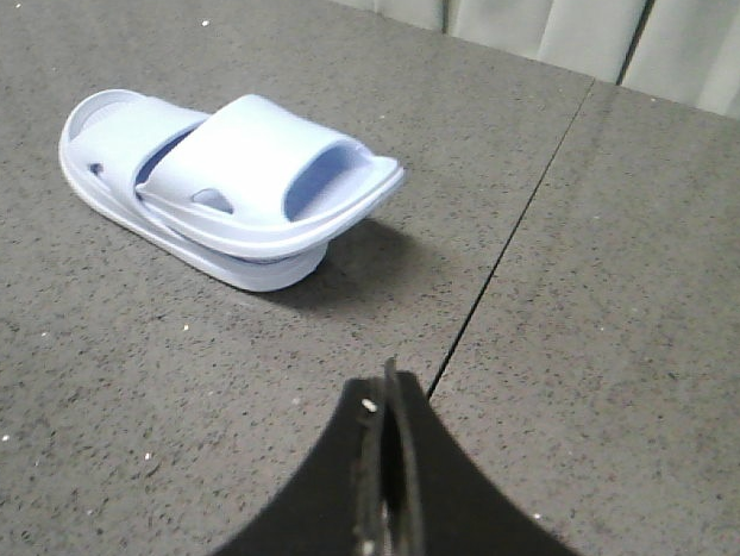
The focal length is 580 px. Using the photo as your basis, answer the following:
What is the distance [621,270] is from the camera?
41.7cm

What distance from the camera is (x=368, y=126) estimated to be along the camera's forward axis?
0.521m

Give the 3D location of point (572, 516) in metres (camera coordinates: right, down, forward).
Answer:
(0.100, 0.117, 0.295)

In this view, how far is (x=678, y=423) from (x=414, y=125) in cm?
32.0

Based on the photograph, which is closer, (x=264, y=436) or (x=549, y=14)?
(x=264, y=436)

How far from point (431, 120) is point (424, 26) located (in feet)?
0.629

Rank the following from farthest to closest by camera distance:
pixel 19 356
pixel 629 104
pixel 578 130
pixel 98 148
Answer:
pixel 629 104
pixel 578 130
pixel 98 148
pixel 19 356

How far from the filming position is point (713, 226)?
1.507ft

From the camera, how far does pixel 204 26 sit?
0.627 meters

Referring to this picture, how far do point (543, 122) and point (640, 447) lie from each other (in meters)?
0.327

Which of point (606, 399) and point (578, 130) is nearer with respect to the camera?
point (606, 399)

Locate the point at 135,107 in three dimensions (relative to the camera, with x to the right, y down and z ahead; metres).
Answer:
(-0.171, -0.124, 0.427)

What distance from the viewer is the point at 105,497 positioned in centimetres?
28.5

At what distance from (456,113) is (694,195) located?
0.703 ft

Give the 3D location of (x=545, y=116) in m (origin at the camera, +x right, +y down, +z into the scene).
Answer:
(0.167, -0.154, 0.555)

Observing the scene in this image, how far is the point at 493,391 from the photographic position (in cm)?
33.9

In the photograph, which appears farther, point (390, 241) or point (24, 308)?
point (390, 241)

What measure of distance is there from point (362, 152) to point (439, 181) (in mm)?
136

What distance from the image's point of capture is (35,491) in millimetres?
284

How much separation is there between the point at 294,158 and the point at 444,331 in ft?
0.457

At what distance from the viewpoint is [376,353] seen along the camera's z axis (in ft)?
1.152

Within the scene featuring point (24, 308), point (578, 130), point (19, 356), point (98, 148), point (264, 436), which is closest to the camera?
point (264, 436)

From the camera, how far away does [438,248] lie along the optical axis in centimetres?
41.8
